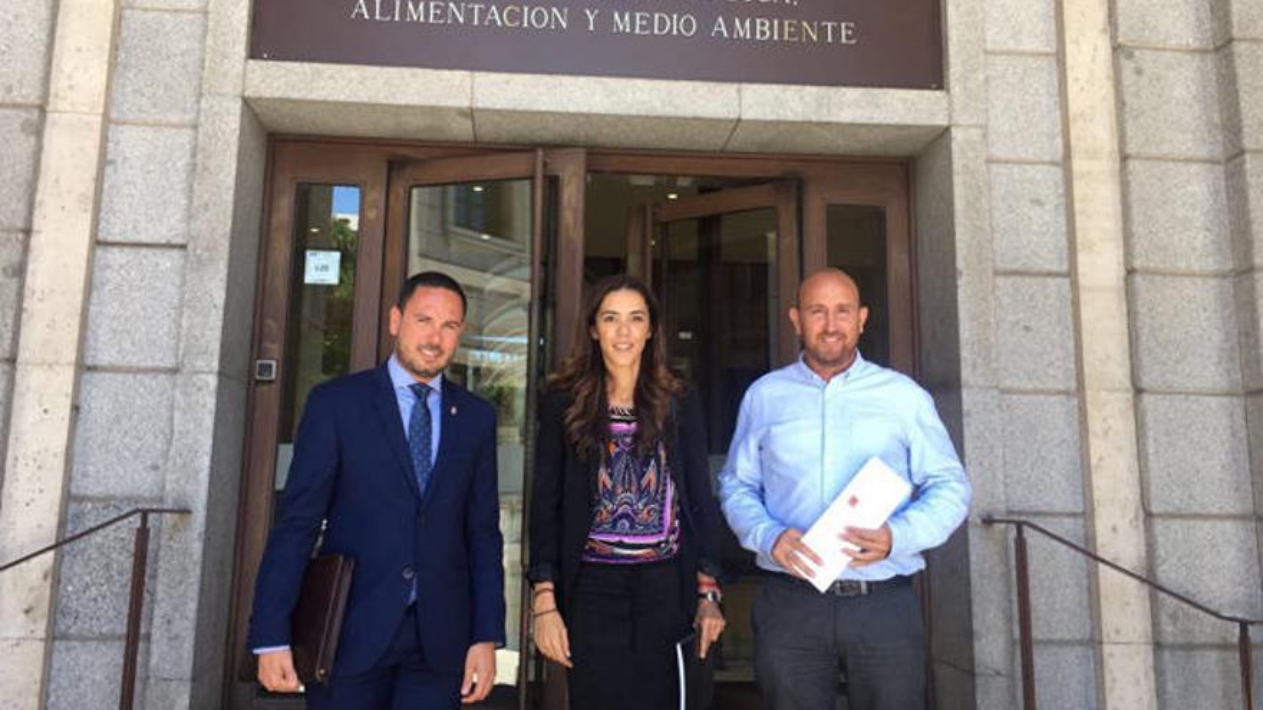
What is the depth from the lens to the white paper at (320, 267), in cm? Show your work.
Opposite edges: (303, 267), (341, 267)
Real span parallel to the image plane ≈ 19.8 cm
Span in pixels = 341 − 303 = 38 px
Focal length ≈ 900 px
Distance from the camera = focal length × real span / span in pixels = 900 × 19.8 / 38 = 468.9 cm
